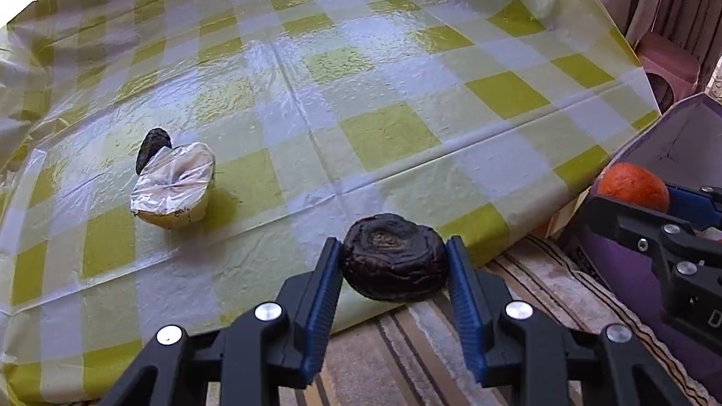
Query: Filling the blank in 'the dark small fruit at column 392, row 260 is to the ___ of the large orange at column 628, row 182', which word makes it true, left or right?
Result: left
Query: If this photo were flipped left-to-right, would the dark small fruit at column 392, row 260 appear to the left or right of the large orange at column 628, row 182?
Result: right
